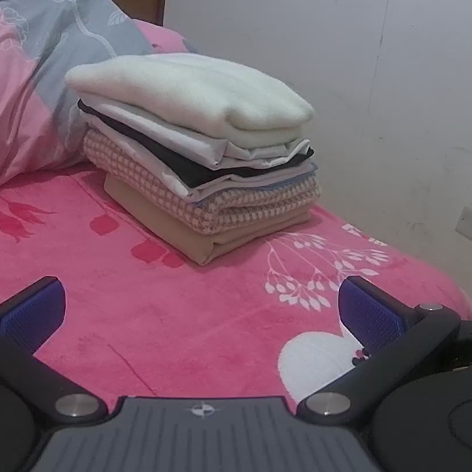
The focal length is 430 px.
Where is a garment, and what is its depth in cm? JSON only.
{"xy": [221, 98], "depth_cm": 46.1}
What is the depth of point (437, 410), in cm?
5.0
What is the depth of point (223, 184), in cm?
49.5
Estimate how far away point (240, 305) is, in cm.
46.4
